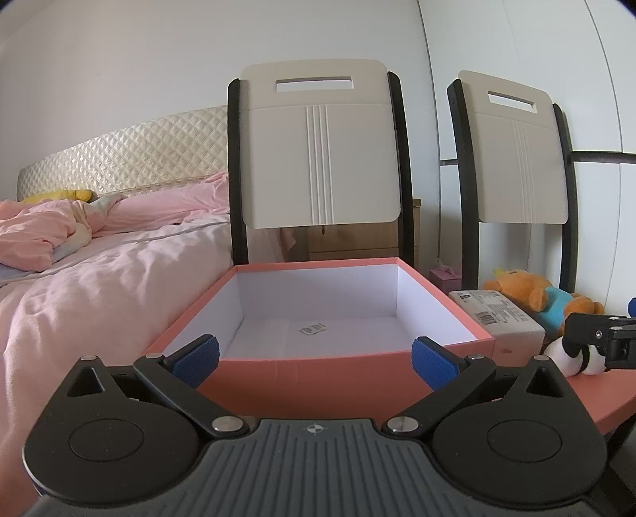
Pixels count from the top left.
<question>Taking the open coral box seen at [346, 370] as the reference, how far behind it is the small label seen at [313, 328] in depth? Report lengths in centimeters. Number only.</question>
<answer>30.5</answer>
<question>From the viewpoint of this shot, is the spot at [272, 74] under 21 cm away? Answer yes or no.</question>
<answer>no</answer>
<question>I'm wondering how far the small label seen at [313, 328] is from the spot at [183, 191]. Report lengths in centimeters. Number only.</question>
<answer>73.5</answer>
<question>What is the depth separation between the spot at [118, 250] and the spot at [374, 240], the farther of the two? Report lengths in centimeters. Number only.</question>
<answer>53.4</answer>
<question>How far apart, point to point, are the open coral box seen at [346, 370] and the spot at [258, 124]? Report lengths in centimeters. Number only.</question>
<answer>46.6</answer>
